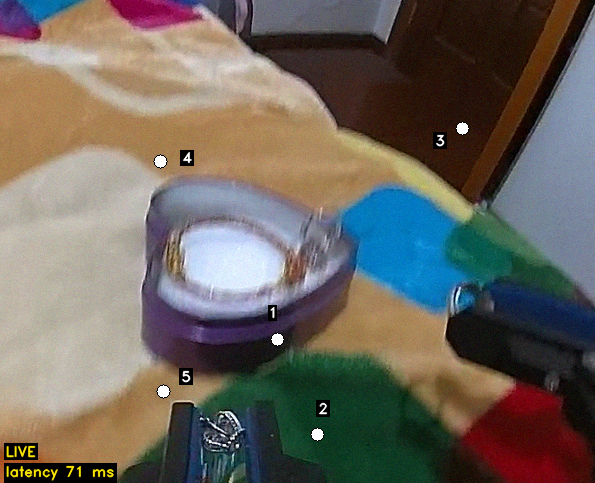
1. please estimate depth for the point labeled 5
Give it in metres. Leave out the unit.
0.197
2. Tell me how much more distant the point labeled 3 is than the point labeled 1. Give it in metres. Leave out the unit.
1.761
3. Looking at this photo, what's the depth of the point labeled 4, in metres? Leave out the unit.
0.312
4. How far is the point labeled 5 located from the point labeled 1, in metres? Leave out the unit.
0.050
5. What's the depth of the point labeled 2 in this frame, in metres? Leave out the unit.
0.198
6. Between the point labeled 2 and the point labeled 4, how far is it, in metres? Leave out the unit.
0.191
